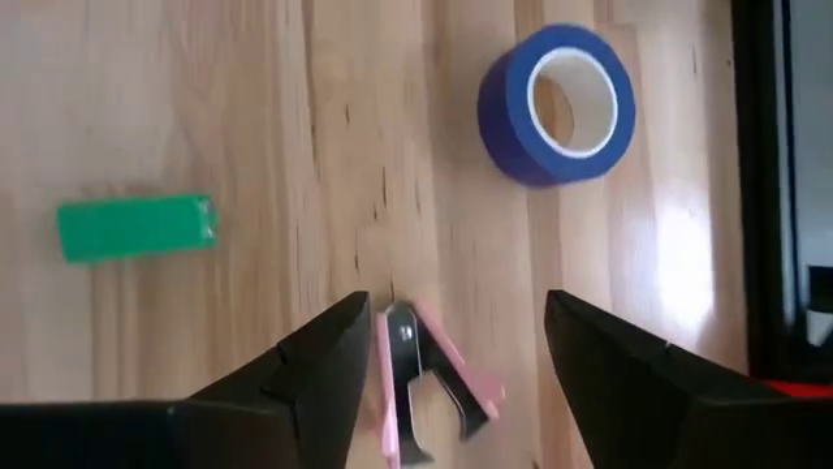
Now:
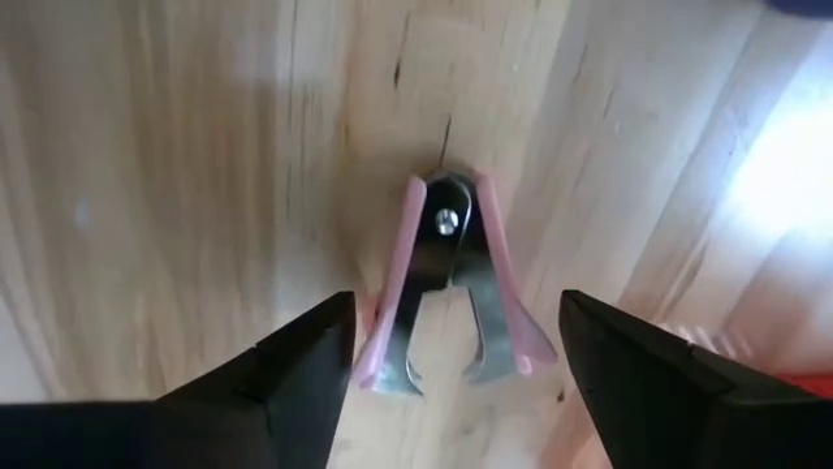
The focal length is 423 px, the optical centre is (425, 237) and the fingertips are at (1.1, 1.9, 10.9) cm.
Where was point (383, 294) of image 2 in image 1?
[383, 396]
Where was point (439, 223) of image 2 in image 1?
[401, 335]
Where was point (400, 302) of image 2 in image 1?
[395, 395]
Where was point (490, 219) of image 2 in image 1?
[430, 323]
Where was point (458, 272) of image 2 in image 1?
[424, 363]
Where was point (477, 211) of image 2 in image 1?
[420, 321]
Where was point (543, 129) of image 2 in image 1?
[443, 269]
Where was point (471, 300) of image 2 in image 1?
[438, 379]
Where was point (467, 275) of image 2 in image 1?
[430, 363]
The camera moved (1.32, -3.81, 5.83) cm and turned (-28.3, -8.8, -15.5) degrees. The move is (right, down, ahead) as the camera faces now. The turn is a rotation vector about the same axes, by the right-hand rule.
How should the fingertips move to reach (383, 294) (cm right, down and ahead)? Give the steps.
Same point in image 1: (383, 396)
Lens distortion: small
Corrected for the turn = (383, 396) rotated by (28.3, 8.8, 15.5) degrees = (438, 174)
Disparity in y = 174 - 294 = -120 px
Pixels from centre = 174 - 237 = -63 px
Depth = (focal length · move down - pixels from centre · move ahead) / disparity = (423 · (-3.81) - (-63) · 5.83) / (-120) = (-1611.63 - (-367.29)) / (-120) = -1244.34 / (-120) = 10.4 cm
Right of the camera = (x - centre x) · depth / focal length = (383 - 425) · 10.4 / 423 = -1.0 cm
Down from the camera = (y - centre y) · depth / focal length = (294 - 237) · 10.4 / 423 = 1.4 cm
Offset = (right, down, depth) - fingertips = (-1.0, 1.4, 10.4) - (1.1, 1.9, 10.9) = (-2.1, -0.5, -0.5) cm
Would the fingertips close on that exact spot? maybe
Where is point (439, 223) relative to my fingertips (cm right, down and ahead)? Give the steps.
Same point in image 1: (401, 335)
Lens distortion: small
Corrected for the turn = (401, 335) rotated by (28.3, 8.8, 15.5) degrees = (470, 123)
Disparity in y = 123 - 223 = -100 px
Pixels from centre = 123 - 237 = -114 px
Depth = (focal length · move down - pixels from centre · move ahead) / disparity = (423 · (-3.81) - (-114) · 5.83) / (-100) = (-1611.63 - (-664.62)) / (-100) = -947.01 / (-100) = 9.5 cm
Right of the camera = (x - centre x) · depth / focal length = (439 - 425) · 9.5 / 423 = 0.3 cm
Down from the camera = (y - centre y) · depth / focal length = (223 - 237) · 9.5 / 423 = -0.3 cm
Offset = (right, down, depth) - fingertips = (0.3, -0.3, 9.5) - (1.1, 1.9, 10.9) = (-0.8, -2.2, -1.4) cm
Would the fingertips close on that exact spot? no
